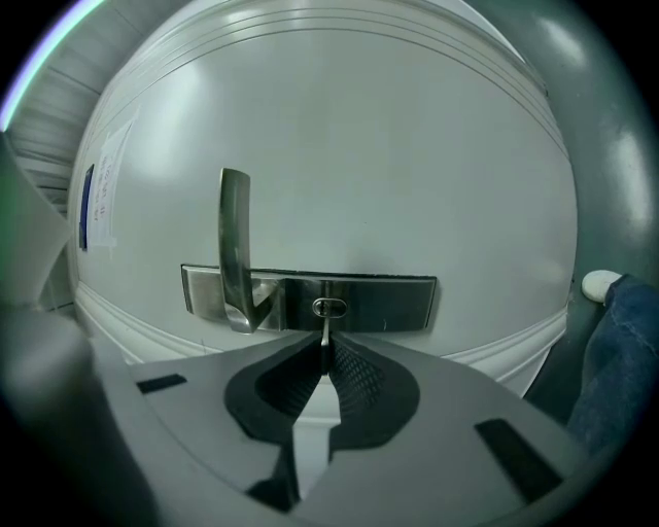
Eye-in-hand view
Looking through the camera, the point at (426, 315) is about 0.166 meters away.
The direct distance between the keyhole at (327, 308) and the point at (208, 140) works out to 0.257 meters.
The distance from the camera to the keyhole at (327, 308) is 0.158 meters.
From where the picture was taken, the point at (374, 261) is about 0.162 meters away.
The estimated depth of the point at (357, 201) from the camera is 0.154 meters.
